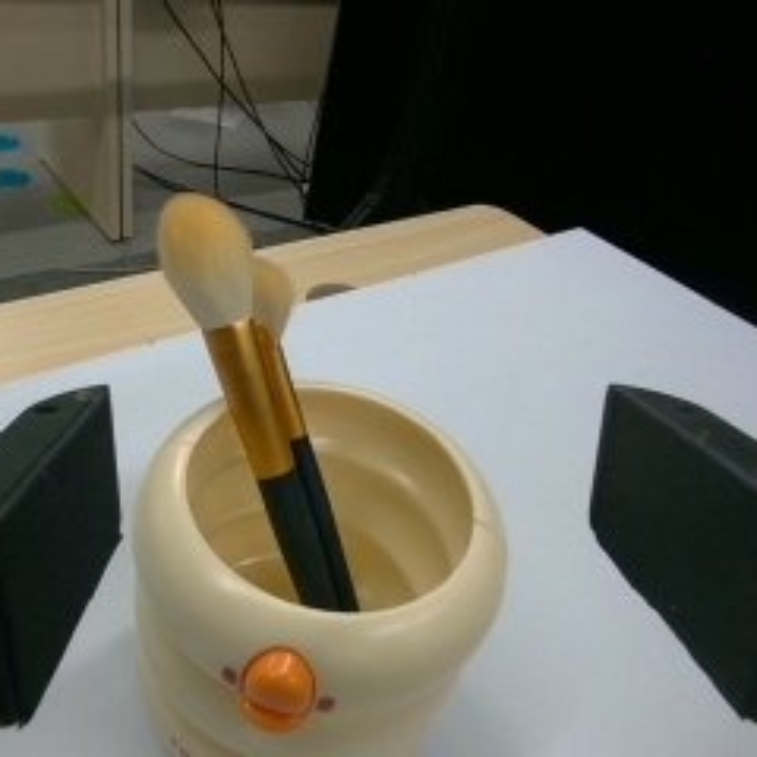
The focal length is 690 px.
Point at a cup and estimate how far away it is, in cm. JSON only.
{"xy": [275, 679], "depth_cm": 14.8}
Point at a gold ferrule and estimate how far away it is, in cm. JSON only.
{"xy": [231, 339], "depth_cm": 18.3}
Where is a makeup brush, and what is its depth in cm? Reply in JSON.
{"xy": [206, 257], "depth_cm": 17.7}
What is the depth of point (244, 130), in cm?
230.6
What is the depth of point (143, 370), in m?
0.359
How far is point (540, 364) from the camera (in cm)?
42.0
